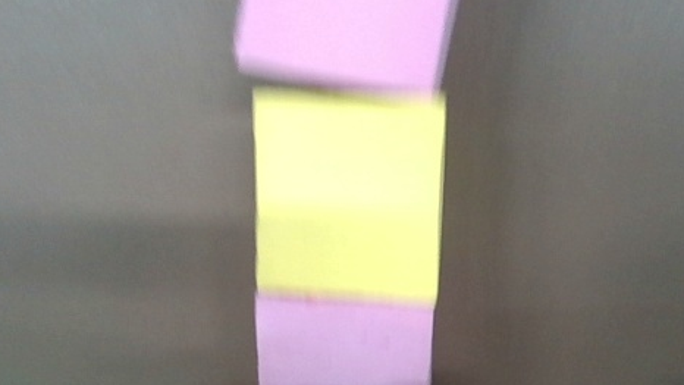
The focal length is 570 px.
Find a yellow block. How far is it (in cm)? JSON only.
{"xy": [348, 166], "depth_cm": 16.9}
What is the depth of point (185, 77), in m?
0.233
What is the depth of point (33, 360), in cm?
27.1
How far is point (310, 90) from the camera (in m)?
0.169
